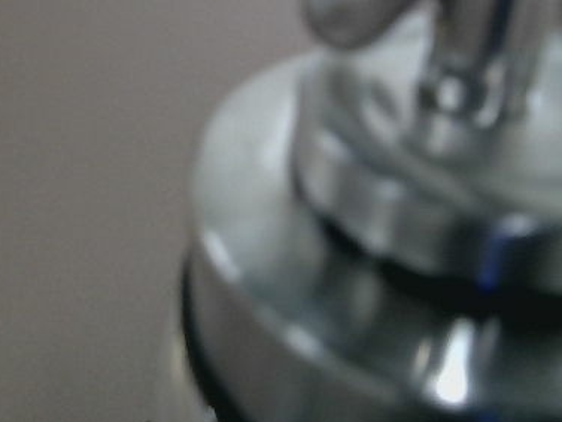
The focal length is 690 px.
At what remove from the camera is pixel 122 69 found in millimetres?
340

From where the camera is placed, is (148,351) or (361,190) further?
(148,351)

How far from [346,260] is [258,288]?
2.4 centimetres

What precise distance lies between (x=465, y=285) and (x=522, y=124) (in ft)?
0.19

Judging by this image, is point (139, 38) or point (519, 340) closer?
point (519, 340)

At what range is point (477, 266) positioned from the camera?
0.16 m

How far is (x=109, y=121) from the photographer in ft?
1.03

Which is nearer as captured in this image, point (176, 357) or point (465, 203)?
point (465, 203)

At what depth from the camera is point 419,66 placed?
191 millimetres

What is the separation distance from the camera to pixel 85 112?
316 mm

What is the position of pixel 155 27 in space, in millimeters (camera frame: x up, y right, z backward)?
(100, -68, -369)

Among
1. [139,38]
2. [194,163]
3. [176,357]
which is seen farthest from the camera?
[139,38]

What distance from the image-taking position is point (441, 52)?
0.596 ft

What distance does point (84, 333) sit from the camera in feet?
0.77

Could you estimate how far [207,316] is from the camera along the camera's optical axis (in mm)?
171

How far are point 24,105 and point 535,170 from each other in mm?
233

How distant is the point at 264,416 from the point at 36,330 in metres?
0.11

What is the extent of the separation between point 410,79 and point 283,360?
85 millimetres

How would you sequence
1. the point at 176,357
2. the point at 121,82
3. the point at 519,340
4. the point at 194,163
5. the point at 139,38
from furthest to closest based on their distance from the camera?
1. the point at 139,38
2. the point at 121,82
3. the point at 194,163
4. the point at 176,357
5. the point at 519,340

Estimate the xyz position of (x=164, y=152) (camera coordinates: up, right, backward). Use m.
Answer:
(0.026, -0.051, -0.301)

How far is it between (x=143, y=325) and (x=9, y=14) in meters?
0.22

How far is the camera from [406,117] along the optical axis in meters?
0.18

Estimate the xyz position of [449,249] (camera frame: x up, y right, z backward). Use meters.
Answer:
(-0.009, 0.040, -0.165)
